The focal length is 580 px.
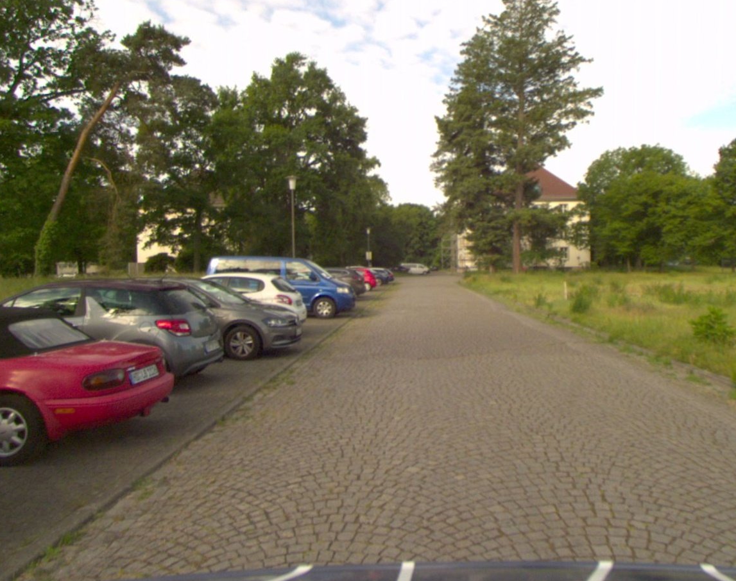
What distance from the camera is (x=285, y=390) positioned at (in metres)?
8.56

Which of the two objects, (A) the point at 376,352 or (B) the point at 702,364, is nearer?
(B) the point at 702,364

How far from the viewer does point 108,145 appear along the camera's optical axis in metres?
44.0

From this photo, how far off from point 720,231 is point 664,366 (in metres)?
43.1

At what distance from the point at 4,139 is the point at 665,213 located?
55893 millimetres

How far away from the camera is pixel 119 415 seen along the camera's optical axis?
5177 millimetres

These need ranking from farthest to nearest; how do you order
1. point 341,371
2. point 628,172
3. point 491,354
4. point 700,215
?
1. point 628,172
2. point 700,215
3. point 491,354
4. point 341,371

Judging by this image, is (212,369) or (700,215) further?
(700,215)

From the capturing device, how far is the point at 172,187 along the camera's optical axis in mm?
52649

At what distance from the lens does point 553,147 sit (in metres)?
54.1

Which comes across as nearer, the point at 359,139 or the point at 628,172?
the point at 359,139

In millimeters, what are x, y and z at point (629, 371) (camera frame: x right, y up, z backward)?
(4172, -1284, -9019)

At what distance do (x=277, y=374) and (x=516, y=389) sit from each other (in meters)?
3.98

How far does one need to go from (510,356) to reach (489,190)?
167ft

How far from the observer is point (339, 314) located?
786 inches

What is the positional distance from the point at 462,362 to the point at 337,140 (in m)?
62.7

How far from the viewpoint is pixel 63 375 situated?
209 inches

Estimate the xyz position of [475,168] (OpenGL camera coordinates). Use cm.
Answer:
(1097, 1231, -5782)

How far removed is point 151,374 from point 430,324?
11.1m

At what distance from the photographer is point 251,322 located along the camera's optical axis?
405 inches

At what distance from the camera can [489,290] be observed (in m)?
34.1

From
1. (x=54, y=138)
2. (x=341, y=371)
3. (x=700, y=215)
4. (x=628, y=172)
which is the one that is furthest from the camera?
(x=628, y=172)

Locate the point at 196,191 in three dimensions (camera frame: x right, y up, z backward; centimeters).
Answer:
(-1445, 855, -5111)
